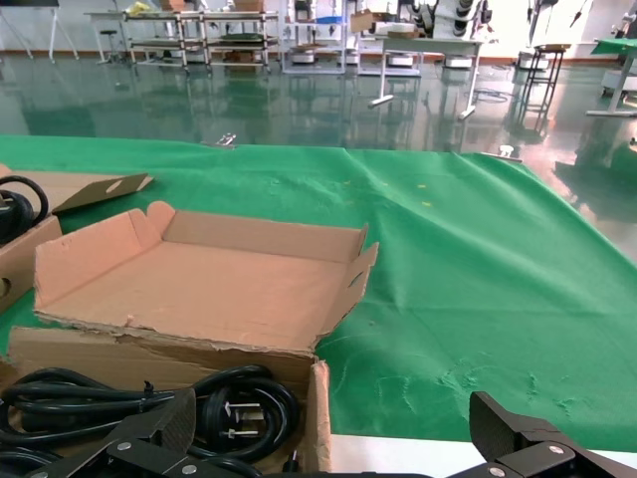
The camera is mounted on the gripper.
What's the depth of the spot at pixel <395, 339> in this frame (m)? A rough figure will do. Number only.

0.33

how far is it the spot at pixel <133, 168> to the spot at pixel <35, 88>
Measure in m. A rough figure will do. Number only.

4.78

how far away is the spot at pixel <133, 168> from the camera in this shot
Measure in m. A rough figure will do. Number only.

0.65

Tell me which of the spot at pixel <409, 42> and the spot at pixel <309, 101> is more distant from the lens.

spot at pixel <309, 101>

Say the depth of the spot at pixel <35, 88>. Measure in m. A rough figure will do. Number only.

4.20

